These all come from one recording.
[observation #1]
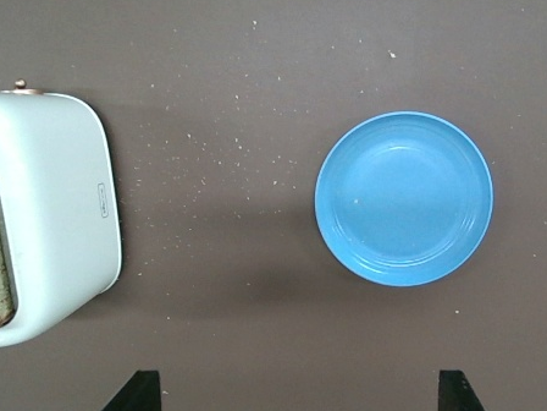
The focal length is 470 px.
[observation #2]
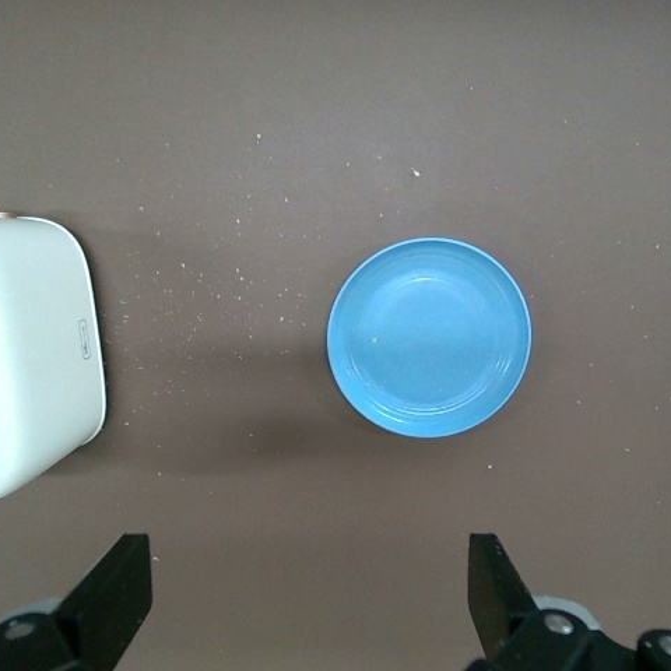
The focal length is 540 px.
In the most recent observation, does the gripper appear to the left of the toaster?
No.
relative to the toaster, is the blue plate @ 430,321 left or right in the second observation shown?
Right.
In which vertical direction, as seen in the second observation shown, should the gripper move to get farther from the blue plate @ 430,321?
Down.
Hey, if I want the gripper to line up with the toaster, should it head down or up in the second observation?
Up.
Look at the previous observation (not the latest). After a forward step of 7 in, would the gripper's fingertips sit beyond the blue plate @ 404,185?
No.
